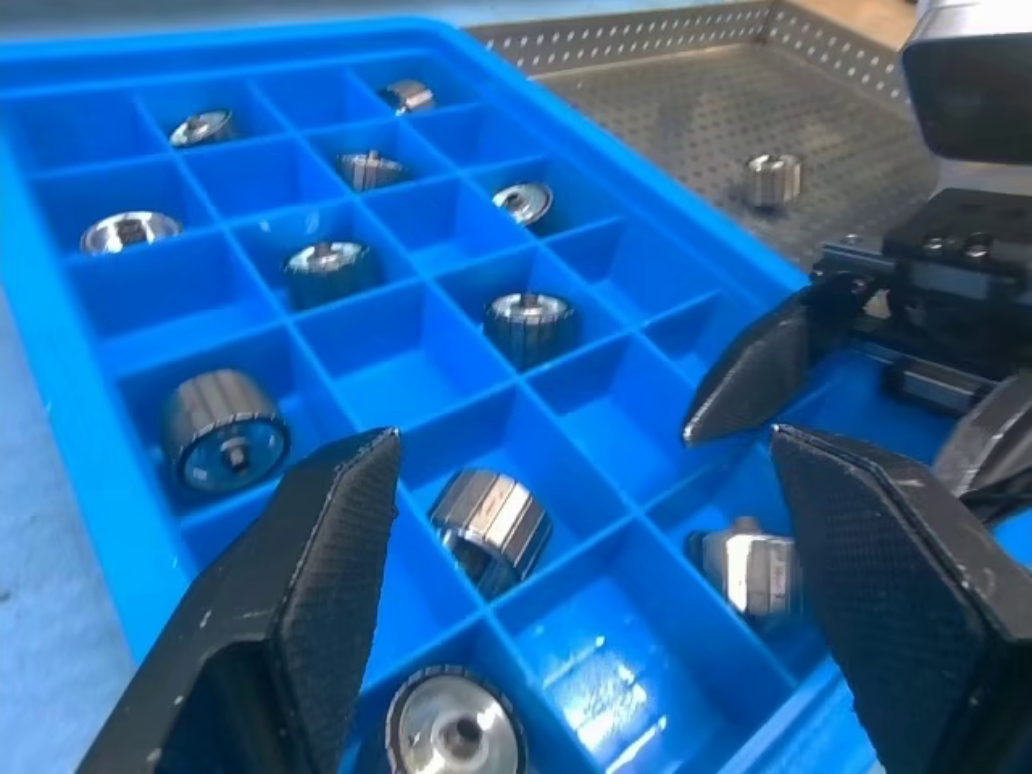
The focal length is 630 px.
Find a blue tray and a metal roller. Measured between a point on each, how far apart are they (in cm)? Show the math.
Blue tray: pixel (629, 669), depth ≈ 17.5 cm
Metal roller: pixel (228, 434), depth ≈ 17.7 cm
Difference in the image plane ≈ 13.1 cm
Depth difference = 17.7 − 17.5 = 0.2 cm
Total distance = √(difference in the image plane² + depth difference²) = √(13.1² + 0.2²) = 13.1 cm
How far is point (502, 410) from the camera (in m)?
0.205
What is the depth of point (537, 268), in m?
0.256
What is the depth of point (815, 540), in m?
0.091
